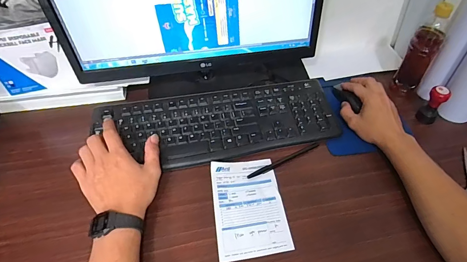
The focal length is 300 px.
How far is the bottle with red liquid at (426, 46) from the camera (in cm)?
60.0
